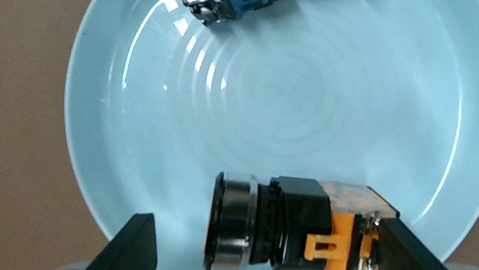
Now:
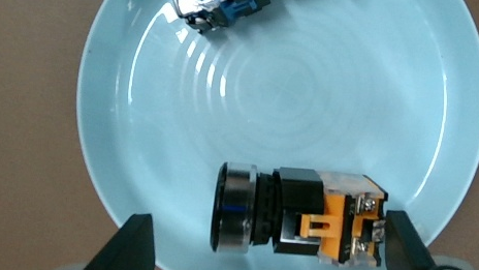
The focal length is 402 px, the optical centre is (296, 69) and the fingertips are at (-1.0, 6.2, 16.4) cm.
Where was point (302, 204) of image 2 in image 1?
[308, 222]
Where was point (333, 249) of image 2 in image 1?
out of view
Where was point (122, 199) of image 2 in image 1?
[108, 199]
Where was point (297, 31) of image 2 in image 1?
[308, 30]
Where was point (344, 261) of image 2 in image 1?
out of view
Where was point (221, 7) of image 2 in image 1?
out of view
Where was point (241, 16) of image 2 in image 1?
[249, 9]
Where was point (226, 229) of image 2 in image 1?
[223, 247]
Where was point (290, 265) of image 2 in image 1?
out of view
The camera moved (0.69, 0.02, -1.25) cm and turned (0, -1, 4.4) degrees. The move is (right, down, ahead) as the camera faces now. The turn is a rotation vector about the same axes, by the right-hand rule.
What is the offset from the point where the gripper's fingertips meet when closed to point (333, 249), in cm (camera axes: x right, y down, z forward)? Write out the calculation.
Same point in image 1: out of view, so can't triangulate
Depth ≈ 14.7 cm
Right of the camera = (x - centre x) · depth / focal length = (333 - 296) · 14.7 / 402 = 1.4 cm
Down from the camera = (y - centre y) · depth / focal length = (249 - 69) · 14.7 / 402 = 6.6 cm
Offset = (right, down, depth) - fingertips = (1.4, 6.6, 14.7) - (-1.0, 6.2, 16.4) = (2.4, 0.4, -1.7) cm
Would closing now pinch that exact spot? maybe
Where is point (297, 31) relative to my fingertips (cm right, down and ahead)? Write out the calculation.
Same point in image 1: (308, 30)
Lens distortion: small
With the camera's turn undone = (308, 30) rotated by (0, 1, -4.4) degrees = (312, 29)
Shift in x = 312 - 297 = 15 px
Pixels from centre = 312 - 296 = 16 px
Depth = (focal length · move right - pixels from centre · move ahead) / shift = (402 · 0.69 - 16 · (-1.25)) / 15 = (277.38 - (-20)) / 15 = 297.38 / 15 = 19.8 cm
Right of the camera = (x - centre x) · depth / focal length = (297 - 296) · 19.8 / 402 = 0.0 cm
Down from the camera = (y - centre y) · depth / focal length = (31 - 69) · 19.8 / 402 = -1.9 cm
Offset = (right, down, depth) - fingertips = (0.0, -1.9, 19.8) - (-1.0, 6.2, 16.4) = (1.0, -8.1, 3.4) cm
Would closing now pinch that exact spot? no
